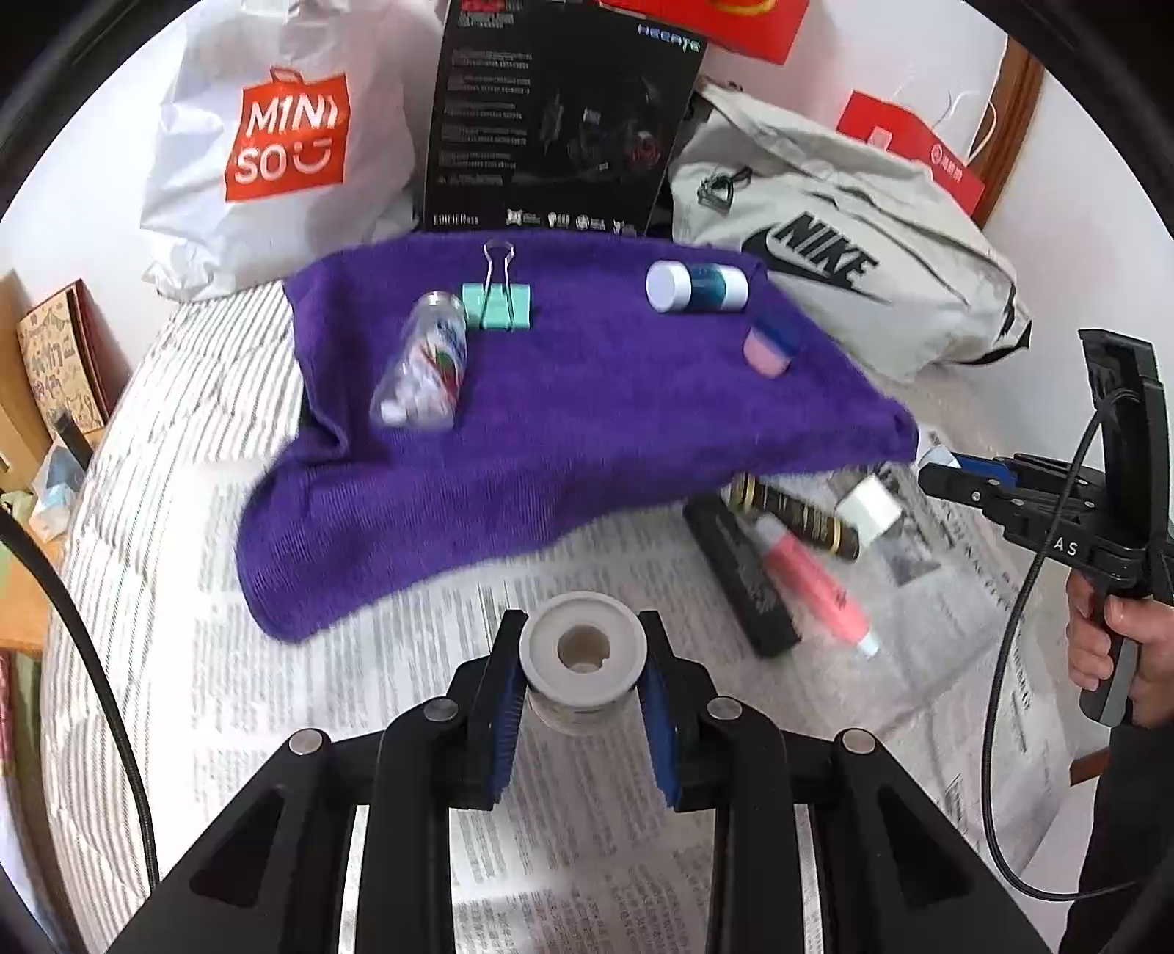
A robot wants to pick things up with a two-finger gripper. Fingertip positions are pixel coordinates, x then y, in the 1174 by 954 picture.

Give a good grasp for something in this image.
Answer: [[835, 478], [896, 543]]

